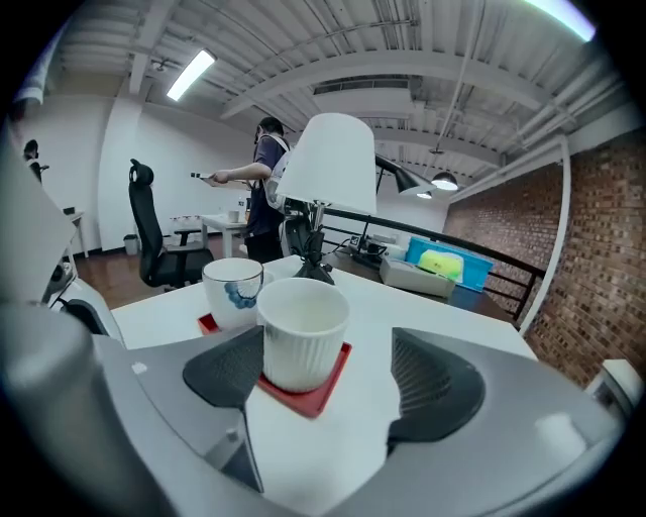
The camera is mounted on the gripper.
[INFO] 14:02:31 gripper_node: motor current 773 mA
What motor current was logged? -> The logged motor current was 773 mA.
the spot at pixel <255, 307> vs the white shade at <327, 166>, which is further away -> the white shade at <327, 166>
Estimate depth: the spot at pixel <467, 261>. Roughly is fine. Write numbers in words. -> five hundred forty-eight millimetres
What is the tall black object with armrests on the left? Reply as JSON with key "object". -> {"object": "office chair"}
Along the viewing direction, how far away is the spot at pixel <394, 186>? Roughly is fine. Write numbers in words. -> four thousand eight hundred sixty-five millimetres
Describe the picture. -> A gripper reaches toward items on a white table in a room with a brick wall, while a person stands in the background.
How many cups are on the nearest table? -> Two cups
is the spot at pixel <246, 366> nearer to camera compared to the spot at pixel <238, 128> -> yes
